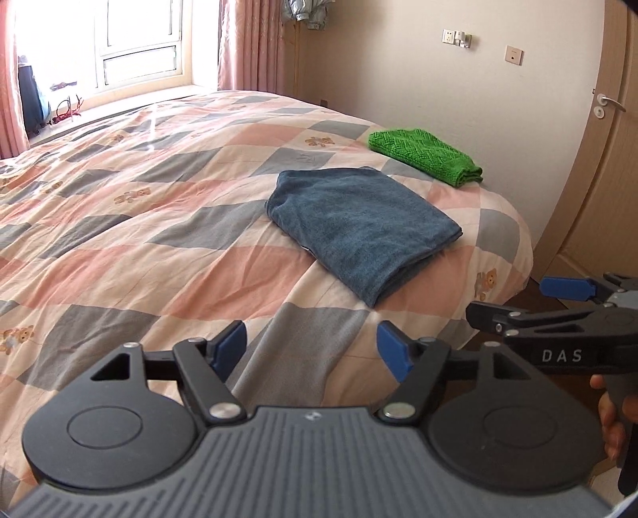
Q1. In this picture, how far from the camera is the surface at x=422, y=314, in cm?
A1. around 36.7 cm

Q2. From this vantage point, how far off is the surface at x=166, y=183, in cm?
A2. around 57.8 cm

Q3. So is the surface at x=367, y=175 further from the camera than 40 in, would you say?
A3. no

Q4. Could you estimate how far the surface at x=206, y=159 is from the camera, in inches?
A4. around 25.5 in

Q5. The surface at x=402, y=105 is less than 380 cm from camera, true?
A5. yes

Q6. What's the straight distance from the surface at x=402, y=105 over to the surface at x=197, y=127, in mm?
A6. around 1330 mm

